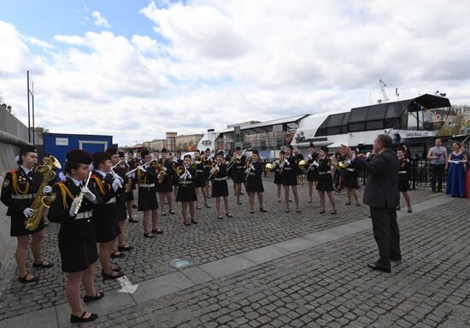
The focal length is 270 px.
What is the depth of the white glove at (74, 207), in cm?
315.6
